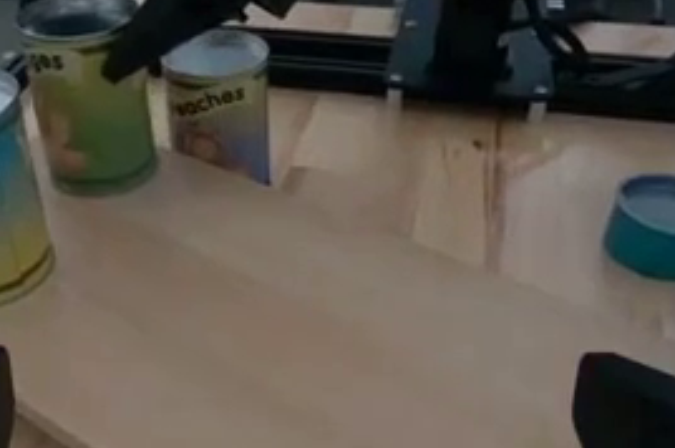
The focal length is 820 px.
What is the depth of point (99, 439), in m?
0.334
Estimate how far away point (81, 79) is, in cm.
43.0
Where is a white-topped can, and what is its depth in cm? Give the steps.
Location: (217, 106)
Edge pixels: (168, 107), (269, 105)
Size in pixels = √((269 − 168)² + (107 − 105)²) = 101 px
True size ≈ 6.2 cm
Depth = focal length × true size ÷ size in pixels = 820 × 6.2 ÷ 101 = 50.3 cm
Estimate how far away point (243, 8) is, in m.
0.418
